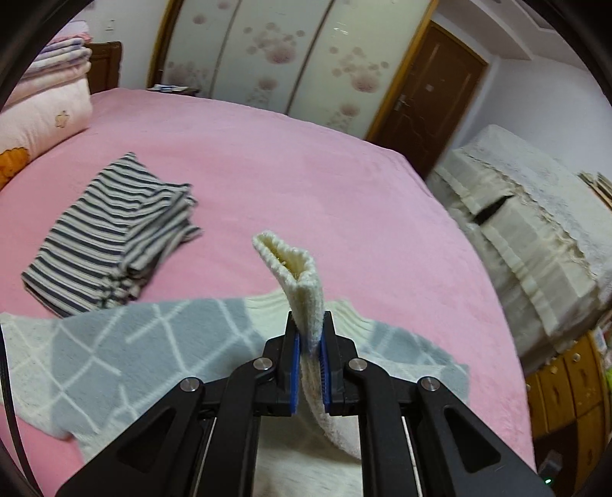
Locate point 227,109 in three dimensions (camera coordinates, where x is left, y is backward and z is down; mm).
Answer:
(395, -983, -771)

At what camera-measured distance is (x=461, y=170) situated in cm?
134.1

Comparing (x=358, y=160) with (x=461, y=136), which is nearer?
(x=358, y=160)

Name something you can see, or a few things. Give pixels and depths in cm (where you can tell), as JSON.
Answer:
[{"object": "fuzzy sweater", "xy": [153, 344], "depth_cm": 20.1}, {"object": "folded black-and-white striped garment", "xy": [111, 237], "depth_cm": 25.4}, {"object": "wooden cabinet", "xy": [566, 375]}]

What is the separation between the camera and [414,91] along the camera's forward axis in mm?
1908

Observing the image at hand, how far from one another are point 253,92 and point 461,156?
173.6cm

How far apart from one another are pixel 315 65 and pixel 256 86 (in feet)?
1.699

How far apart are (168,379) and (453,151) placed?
209.5 cm

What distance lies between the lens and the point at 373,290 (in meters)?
0.382

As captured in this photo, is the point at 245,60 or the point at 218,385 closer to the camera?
the point at 218,385

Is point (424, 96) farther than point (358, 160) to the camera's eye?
Yes

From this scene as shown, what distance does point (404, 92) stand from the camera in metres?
1.934

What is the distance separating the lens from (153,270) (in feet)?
0.890

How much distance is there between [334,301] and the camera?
331 millimetres

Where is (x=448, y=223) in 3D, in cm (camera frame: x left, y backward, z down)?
(-50.6, -72.3, -13.0)

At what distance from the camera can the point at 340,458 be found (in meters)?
0.181

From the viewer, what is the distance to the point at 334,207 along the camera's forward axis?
541 mm

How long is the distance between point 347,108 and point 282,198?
165.6 centimetres
